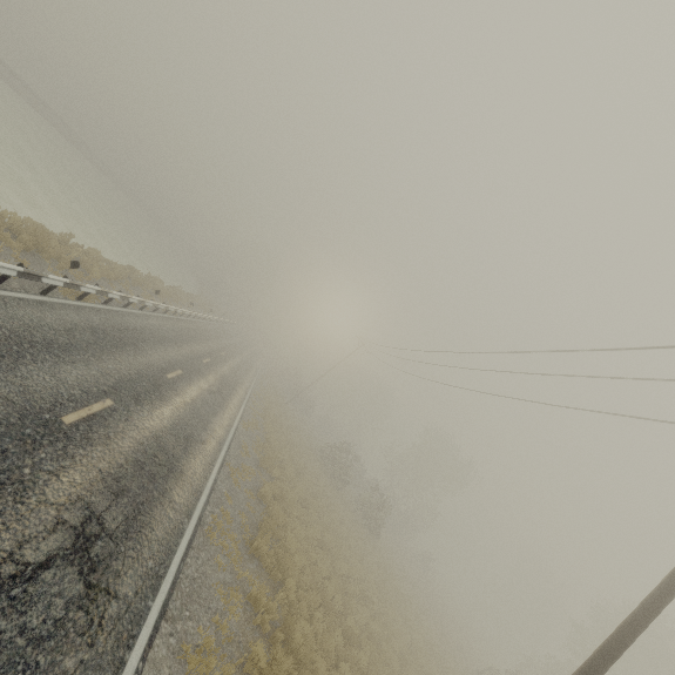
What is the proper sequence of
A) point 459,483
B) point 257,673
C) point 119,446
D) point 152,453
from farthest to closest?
point 459,483
point 152,453
point 119,446
point 257,673

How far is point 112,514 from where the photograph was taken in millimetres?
7067

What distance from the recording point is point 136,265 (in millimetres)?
30565

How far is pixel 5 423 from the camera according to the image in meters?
6.42

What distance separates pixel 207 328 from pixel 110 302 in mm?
16981

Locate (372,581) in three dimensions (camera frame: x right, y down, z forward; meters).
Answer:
(1.84, 12.66, 19.36)

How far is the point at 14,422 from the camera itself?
661 cm

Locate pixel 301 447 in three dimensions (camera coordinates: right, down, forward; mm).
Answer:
(-2913, 8948, 30423)

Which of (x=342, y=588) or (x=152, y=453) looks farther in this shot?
(x=342, y=588)

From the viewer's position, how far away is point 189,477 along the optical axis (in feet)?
35.5

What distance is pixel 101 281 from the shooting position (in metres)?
17.6

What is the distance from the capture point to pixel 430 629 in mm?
22990

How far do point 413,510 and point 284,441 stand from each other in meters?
28.1

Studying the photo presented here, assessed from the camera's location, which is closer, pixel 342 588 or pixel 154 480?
pixel 154 480

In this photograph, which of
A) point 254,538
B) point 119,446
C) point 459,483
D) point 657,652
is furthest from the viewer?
point 459,483

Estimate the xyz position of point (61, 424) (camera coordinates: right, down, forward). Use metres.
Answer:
(-5.45, 1.73, 7.60)

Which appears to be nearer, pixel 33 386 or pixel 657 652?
pixel 33 386

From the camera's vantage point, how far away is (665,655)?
90.0 ft

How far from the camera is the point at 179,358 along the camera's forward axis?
18.3m
